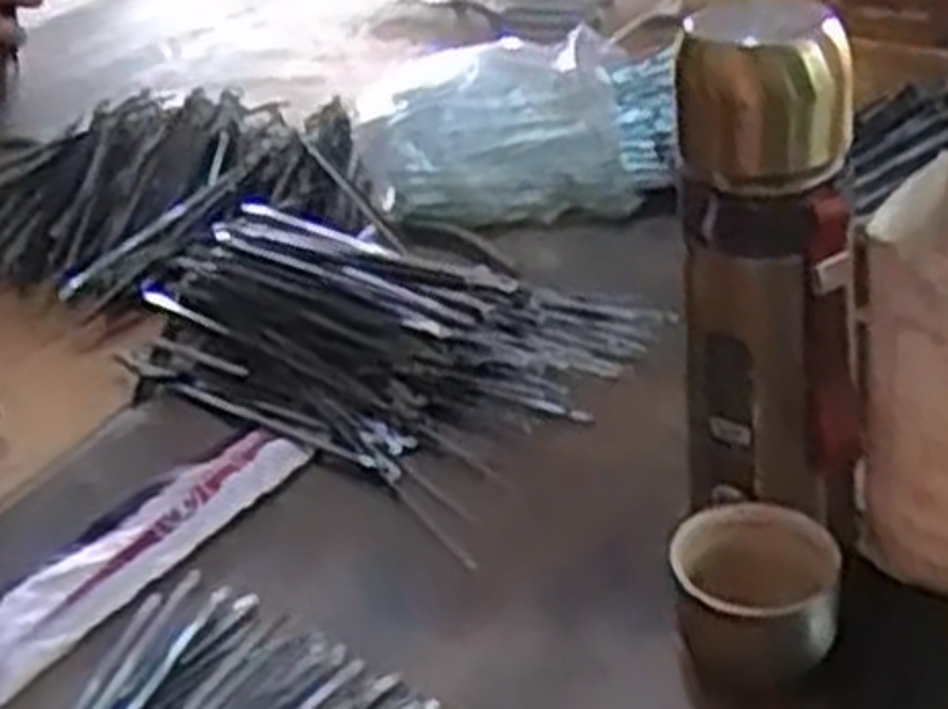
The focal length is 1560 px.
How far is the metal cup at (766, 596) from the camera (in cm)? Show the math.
Endpoints: (754, 502), (754, 691)
Physical span ≈ 7.4 cm
Apparent span = 691 - 502 = 189 px
Distance from the camera = focal length · physical span / apparent span = 1560 · 7.4 / 189 = 61.1 cm
